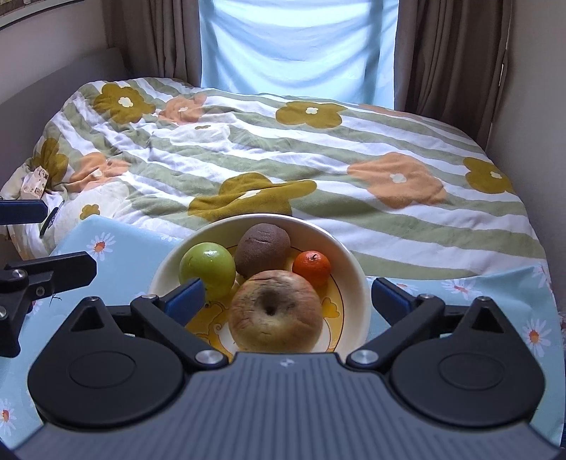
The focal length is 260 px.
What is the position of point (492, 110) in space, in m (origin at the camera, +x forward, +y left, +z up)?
(0.871, -1.012, 0.563)

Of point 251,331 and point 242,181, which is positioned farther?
point 242,181

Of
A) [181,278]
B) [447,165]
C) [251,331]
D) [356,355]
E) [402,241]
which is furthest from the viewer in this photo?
[447,165]

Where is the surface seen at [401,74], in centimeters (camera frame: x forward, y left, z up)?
(104.1, -58.2, 75.7)

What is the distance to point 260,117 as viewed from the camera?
36.85 inches

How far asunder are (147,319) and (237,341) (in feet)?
0.344

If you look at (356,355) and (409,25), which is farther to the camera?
(409,25)

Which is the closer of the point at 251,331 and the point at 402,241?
the point at 251,331

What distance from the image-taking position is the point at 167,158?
2.619 ft

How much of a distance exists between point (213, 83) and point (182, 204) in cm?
115.6

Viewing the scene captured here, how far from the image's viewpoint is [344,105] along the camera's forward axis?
100.2cm

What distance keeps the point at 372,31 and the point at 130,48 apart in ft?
4.562

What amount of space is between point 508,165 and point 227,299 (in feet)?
4.073

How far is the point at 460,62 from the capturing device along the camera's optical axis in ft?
2.755

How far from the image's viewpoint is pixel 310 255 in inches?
9.85

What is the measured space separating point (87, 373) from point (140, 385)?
1.5 centimetres

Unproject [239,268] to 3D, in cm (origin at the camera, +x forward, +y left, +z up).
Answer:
(24.6, 4.1, -3.6)

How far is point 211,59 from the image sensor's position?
1.299 meters

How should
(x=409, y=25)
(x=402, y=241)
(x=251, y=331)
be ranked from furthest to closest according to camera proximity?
(x=409, y=25) → (x=402, y=241) → (x=251, y=331)

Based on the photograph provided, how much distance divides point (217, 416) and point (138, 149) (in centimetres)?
103.3

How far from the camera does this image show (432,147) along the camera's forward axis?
2.675 feet

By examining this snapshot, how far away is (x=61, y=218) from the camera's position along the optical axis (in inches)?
22.57

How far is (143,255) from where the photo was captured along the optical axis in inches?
11.52
